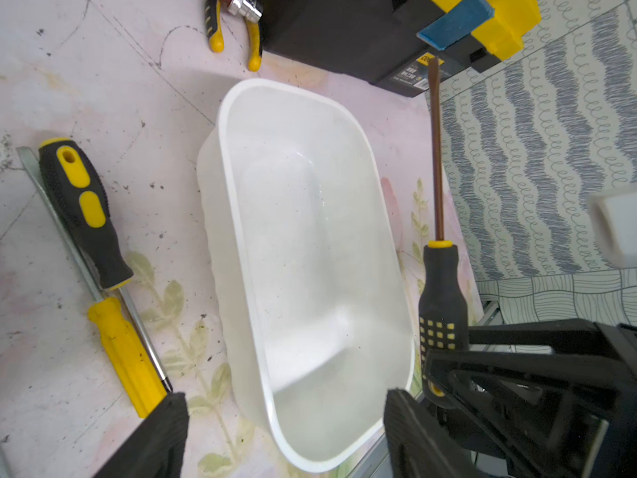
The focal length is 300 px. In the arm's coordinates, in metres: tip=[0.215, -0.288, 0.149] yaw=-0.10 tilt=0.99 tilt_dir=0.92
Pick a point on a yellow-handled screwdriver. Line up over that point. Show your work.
Yellow-handled screwdriver: pixel (125, 353)
Spot straight below the gripper: (159, 378)
Error right in the image ~ -0.024 m
Error up in the image ~ 0.015 m
Image right, in the arm's axes = (cos(yaw), sin(yaw)) = (cos(-0.10), sin(-0.10)) = (0.995, -0.100)
Image up, in the arm's axes = (-sin(yaw), cos(yaw)) = (0.100, 0.995)
Move = error right * image right + error up * image up = -0.024 * (0.995, -0.100) + 0.015 * (0.100, 0.995) = (-0.022, 0.017) m
New position = tip + move = (0.215, -0.288) + (-0.022, 0.017) = (0.193, -0.271) m
Distance to move = sqrt((-0.022)**2 + 0.017**2) = 0.028 m
Lined up already (within 0.02 m)? 0.028 >= 0.02, so no
